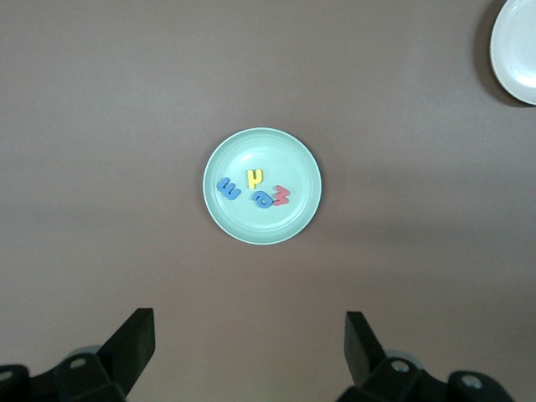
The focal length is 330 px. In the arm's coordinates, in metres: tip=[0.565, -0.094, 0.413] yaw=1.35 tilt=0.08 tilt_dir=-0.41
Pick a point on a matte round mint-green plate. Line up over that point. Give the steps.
Matte round mint-green plate: pixel (270, 217)
Going straight down, the gripper lands at: (268, 200)
Gap right in the image: about 0.004 m
Gap up in the image: about -0.031 m
Image right, in the arm's axes = (cos(yaw), sin(yaw)) = (cos(1.35), sin(1.35)) = (0.219, 0.976)
Image up, in the arm's axes = (-sin(yaw), cos(yaw)) = (-0.976, 0.219)
Move = gap right * image right + gap up * image up = 0.004 * (0.219, 0.976) + (-0.031) * (-0.976, 0.219) = (0.031, -0.003) m
Target = tip + move = (0.565, -0.094) + (0.031, -0.003) = (0.596, -0.097) m
Length of the move = sqrt(0.031^2 + (-0.003)^2) = 0.031 m
Lined up already (within 0.02 m)? 0.031 >= 0.02, so no
